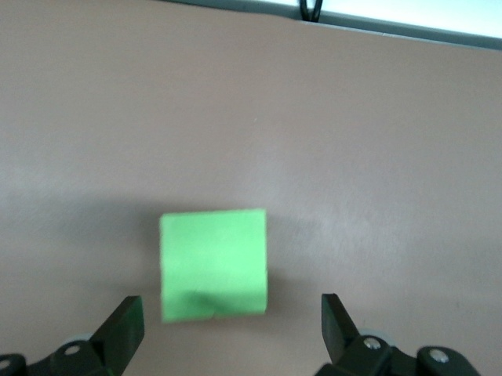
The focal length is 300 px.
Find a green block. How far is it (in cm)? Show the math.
Location: (213, 264)
Opposite edges: (160, 267), (266, 264)
Size in the image = √((266 - 160)² + (267 - 264)²) = 106 px
True size ≈ 6.0 cm
Depth = focal length × true size / size in the image = 300 × 6.0 / 106 = 17.0 cm
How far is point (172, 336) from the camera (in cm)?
22.3
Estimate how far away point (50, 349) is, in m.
0.220
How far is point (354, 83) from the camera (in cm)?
25.2
